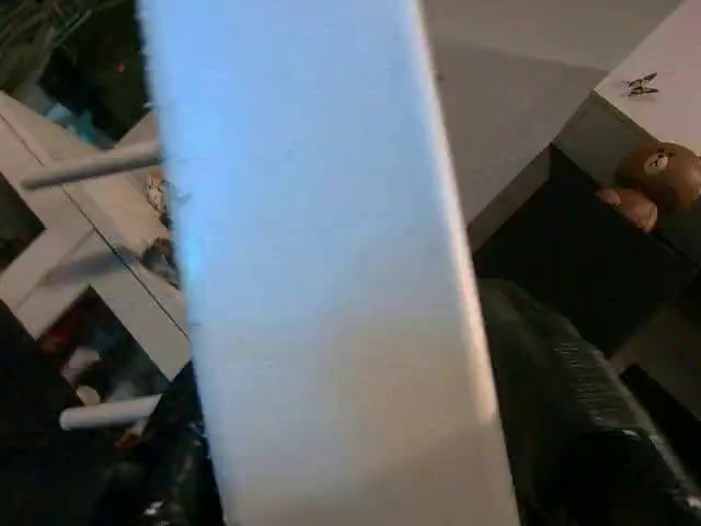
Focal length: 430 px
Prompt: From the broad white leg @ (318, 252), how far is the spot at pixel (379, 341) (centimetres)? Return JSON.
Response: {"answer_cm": 1.5}

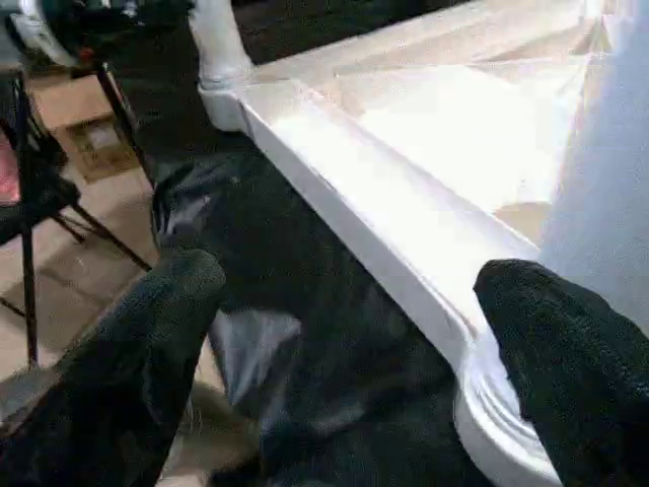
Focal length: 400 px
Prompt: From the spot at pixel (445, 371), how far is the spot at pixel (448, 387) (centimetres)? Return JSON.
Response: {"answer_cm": 0.8}

